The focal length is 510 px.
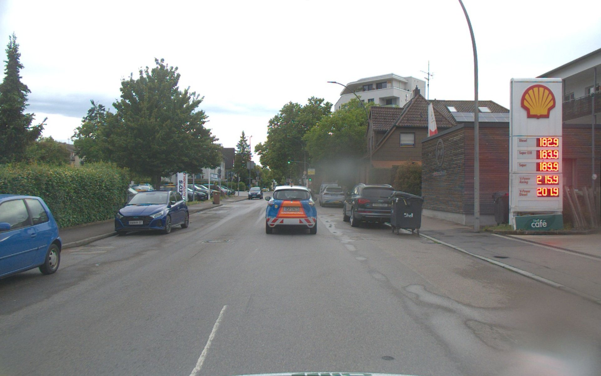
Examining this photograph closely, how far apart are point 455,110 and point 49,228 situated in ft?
137

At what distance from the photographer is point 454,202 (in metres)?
21.6

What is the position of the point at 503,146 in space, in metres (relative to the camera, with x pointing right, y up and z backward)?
(7.92, 1.47, -20.25)

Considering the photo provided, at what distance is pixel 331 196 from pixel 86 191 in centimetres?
2394

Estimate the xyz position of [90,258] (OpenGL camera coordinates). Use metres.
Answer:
(-4.94, -1.62, -11.60)

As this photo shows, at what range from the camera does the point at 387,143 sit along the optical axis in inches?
1675

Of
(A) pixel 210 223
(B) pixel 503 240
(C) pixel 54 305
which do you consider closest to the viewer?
(C) pixel 54 305

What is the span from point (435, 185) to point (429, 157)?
173cm

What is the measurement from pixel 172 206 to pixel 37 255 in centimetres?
929

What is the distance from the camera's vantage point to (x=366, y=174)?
151 ft

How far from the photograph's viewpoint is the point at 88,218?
64.3 ft

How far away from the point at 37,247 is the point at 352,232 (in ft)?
36.9

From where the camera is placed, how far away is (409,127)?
139ft

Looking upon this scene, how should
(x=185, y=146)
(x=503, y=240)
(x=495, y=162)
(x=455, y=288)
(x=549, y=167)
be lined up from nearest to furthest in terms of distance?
1. (x=455, y=288)
2. (x=503, y=240)
3. (x=549, y=167)
4. (x=495, y=162)
5. (x=185, y=146)

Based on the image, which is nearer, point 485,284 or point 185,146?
point 485,284

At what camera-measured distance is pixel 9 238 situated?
315 inches

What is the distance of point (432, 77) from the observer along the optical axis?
4498cm

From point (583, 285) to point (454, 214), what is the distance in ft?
44.4

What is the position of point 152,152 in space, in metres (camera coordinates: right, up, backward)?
(-9.39, 1.90, -30.97)

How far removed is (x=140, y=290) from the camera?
788 cm

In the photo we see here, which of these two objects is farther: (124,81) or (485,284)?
(124,81)

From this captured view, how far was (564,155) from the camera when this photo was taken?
20342 millimetres

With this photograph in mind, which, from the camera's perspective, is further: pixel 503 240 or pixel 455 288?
pixel 503 240
